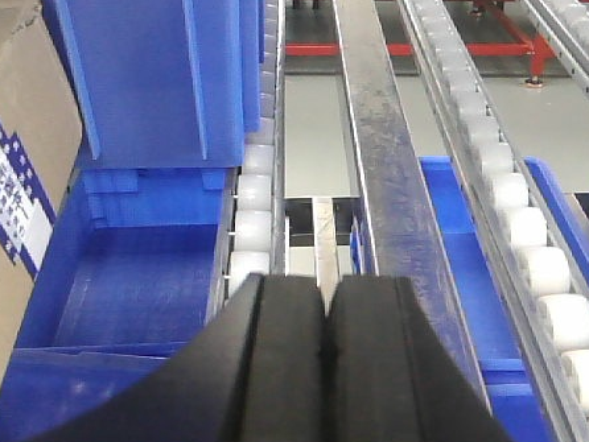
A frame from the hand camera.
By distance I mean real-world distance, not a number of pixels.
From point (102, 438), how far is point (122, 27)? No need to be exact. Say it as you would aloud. Thirty-three centimetres
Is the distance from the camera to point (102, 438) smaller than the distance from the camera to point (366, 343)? Yes
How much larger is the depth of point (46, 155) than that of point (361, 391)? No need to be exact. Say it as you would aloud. Twenty-six centimetres
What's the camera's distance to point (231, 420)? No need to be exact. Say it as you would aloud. Eight centimetres
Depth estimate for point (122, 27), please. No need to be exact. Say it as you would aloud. Thirty-six centimetres
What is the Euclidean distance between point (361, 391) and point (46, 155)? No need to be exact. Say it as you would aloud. Thirty centimetres
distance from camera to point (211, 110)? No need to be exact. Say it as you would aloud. Forty centimetres
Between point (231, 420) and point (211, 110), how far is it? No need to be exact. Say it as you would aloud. Thirty-four centimetres
